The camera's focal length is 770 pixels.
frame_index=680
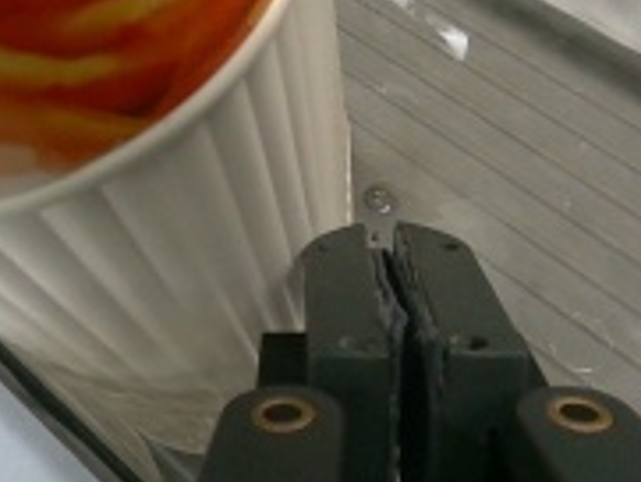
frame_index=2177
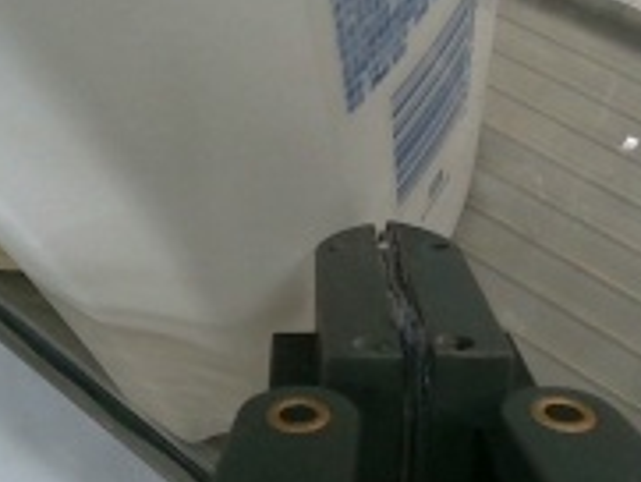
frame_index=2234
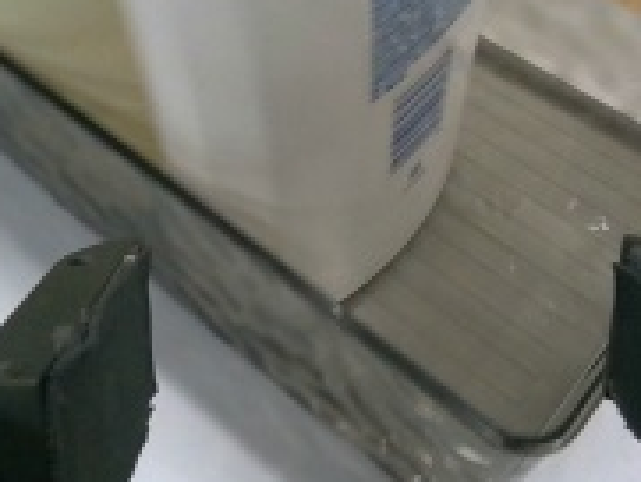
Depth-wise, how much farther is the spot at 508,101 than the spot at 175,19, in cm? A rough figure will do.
14 cm.

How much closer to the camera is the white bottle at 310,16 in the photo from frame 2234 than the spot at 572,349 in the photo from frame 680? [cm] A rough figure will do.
3 cm.

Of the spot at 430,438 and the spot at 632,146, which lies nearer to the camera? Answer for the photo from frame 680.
The spot at 430,438.

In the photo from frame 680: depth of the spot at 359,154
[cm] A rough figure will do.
19 cm.

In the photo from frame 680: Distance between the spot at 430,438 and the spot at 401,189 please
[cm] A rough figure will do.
11 cm.

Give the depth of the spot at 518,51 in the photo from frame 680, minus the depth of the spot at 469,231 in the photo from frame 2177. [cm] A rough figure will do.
3 cm.

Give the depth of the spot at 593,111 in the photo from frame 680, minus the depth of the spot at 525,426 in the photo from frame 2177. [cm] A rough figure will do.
12 cm.

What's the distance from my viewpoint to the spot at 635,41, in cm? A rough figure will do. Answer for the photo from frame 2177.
19 cm.

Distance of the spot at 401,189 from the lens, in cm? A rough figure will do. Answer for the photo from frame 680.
18 cm.

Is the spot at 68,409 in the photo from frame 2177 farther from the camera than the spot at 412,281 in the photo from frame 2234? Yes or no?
No.

